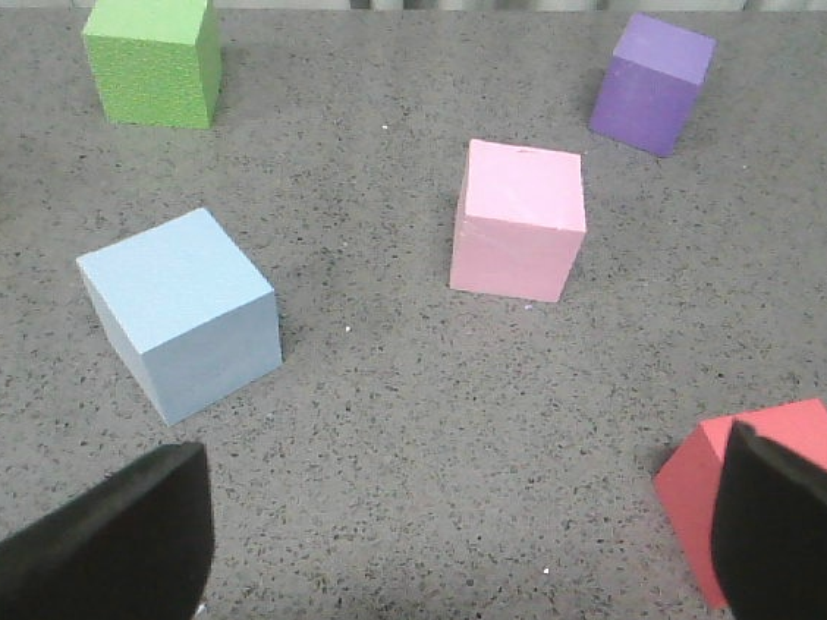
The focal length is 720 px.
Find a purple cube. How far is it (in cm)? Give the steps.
Pixel: (654, 82)
Opposite edges: (608, 69), (695, 100)
Span in the image = √((695 − 608)² + (100 − 69)²) = 92 px
Real span ≈ 5.9 cm
Distance from the camera = focal length × real span / span in the image = 720 × 5.9 / 92 = 46.2 cm
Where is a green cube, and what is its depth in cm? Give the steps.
Pixel: (150, 57)
Opposite edges: (90, 64), (222, 64)
Span in the image = 222 − 90 = 132 px
Real span ≈ 8.0 cm
Distance from the camera = focal length × real span / span in the image = 720 × 8.0 / 132 = 43.6 cm
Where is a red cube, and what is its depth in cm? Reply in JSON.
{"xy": [799, 428], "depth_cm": 31.0}
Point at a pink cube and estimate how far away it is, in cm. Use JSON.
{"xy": [519, 220], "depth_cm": 36.1}
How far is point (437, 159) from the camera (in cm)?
47.0
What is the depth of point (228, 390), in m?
0.343
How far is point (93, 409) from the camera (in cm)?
33.2
